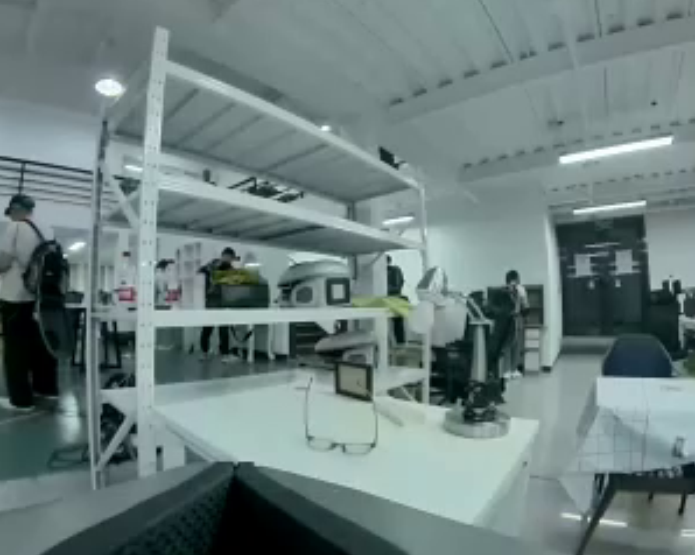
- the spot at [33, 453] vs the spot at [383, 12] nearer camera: the spot at [33, 453]
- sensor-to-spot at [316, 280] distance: 5.9 feet
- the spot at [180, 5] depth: 5.2 feet
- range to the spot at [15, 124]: 13.5 feet
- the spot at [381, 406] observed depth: 3.0 feet
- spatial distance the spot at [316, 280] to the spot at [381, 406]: 3.2 feet
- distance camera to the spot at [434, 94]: 9.8 feet
